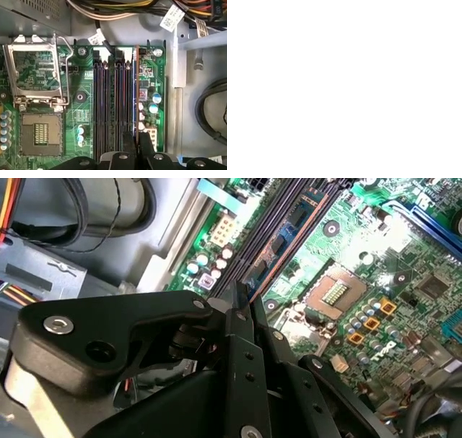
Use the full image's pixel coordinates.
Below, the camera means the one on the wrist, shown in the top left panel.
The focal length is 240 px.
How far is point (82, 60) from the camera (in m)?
0.23
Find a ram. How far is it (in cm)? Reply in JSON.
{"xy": [137, 93], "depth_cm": 22.1}
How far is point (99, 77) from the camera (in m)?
0.22
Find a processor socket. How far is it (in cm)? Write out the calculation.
Location: (41, 132)
Edge pixels: (20, 134), (62, 134)
Apparent size = 62 − 20 = 42 px
Real size ≈ 4.0 cm
Depth = focal length × real size / apparent size = 240 × 4.0 / 42 = 22.9 cm
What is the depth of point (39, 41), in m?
0.20
